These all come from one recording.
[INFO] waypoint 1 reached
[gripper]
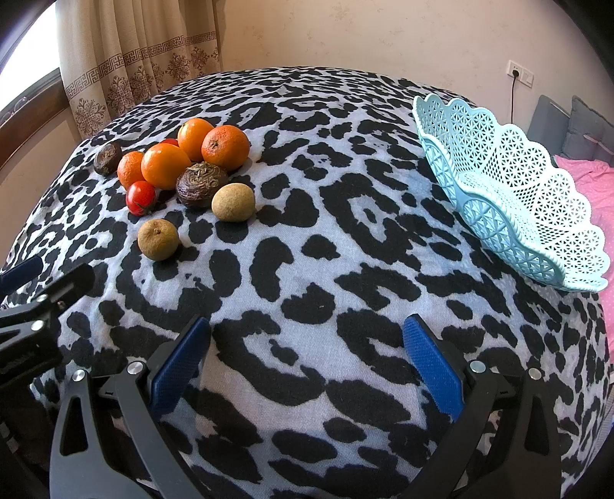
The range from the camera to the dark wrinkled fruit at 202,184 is 14.6 cm.
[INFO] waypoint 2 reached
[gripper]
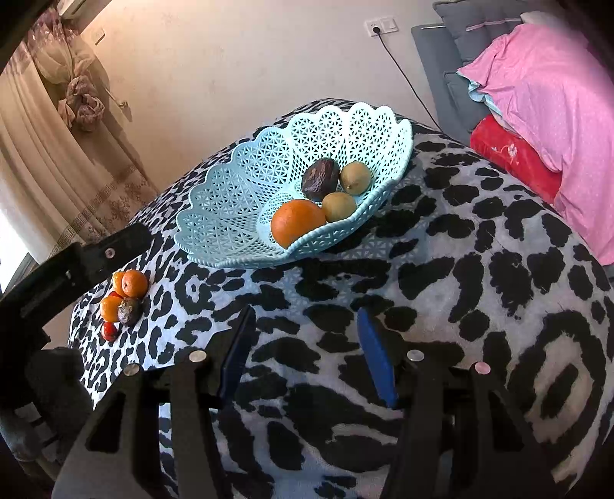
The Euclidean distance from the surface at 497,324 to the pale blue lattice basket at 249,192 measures 25.9 cm.
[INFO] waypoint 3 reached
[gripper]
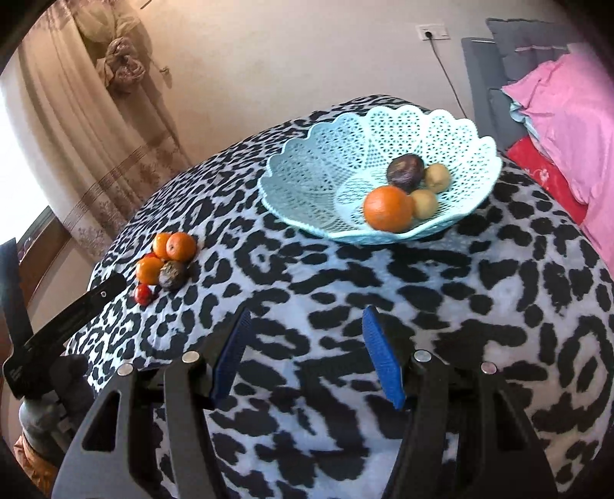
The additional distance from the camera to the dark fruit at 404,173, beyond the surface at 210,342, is 10.4 cm.
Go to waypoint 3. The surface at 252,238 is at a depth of 25.0 cm.
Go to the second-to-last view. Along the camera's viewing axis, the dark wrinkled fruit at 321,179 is 18.6 cm out.
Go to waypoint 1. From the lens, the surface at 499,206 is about 7.8 cm away.
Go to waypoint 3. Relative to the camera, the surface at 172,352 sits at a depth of 18.4 cm.
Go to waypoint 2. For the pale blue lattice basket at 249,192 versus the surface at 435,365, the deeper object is the pale blue lattice basket at 249,192.
